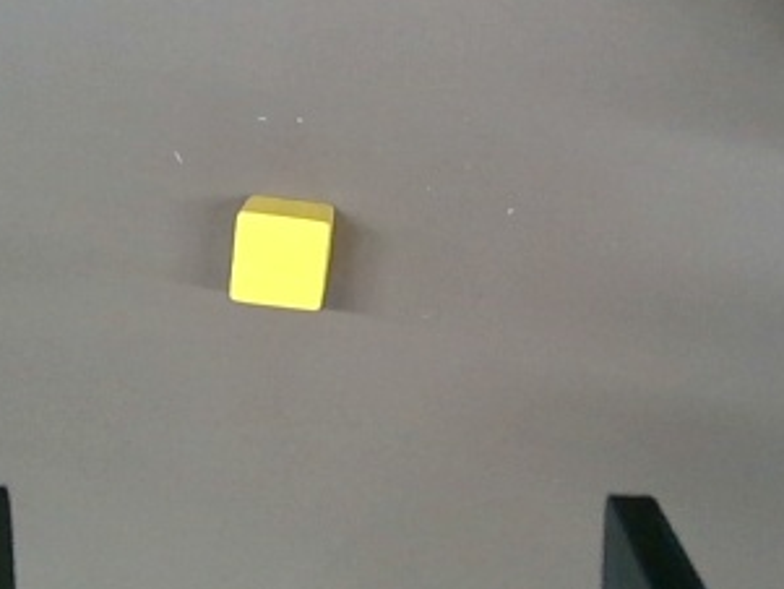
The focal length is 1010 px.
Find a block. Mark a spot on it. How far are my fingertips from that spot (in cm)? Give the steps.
Where the fingertips would meet: pixel (317, 519), depth ~ 16.4 cm
Block: pixel (285, 251), depth ~ 54.1 cm
Forward = object depth - fingertip depth = 54.1 - 16.4 = 37.7 cm
Right of the fingertips ~ -4.2 cm
Down from the fingertips ~ -0.7 cm
Total distance = sqrt(forward**2 + right**2 + down**2) = sqrt(37.7**2 + (-4.2)**2 + (-0.7)**2) = 37.9 cm
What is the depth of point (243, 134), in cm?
57.5
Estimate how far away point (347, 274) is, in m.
0.586
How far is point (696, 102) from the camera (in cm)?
56.1
